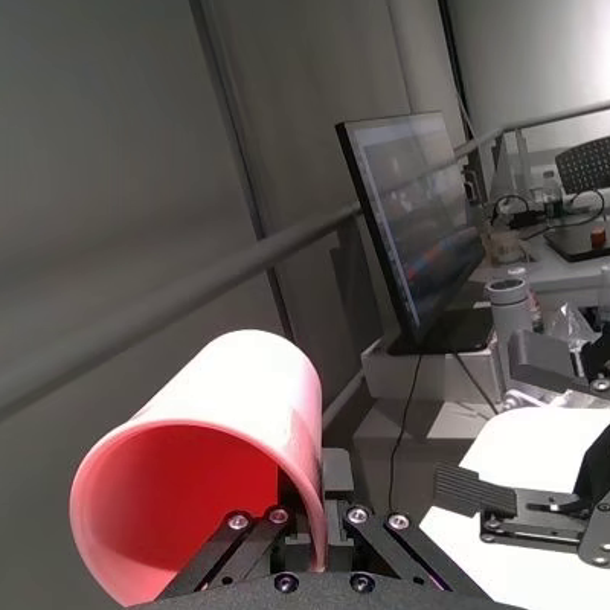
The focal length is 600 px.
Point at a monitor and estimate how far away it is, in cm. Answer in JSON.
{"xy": [420, 215], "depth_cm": 112.1}
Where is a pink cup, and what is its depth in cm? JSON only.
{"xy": [203, 452], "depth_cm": 21.3}
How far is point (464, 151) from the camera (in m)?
2.420
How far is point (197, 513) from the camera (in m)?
0.199
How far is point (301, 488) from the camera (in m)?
0.143
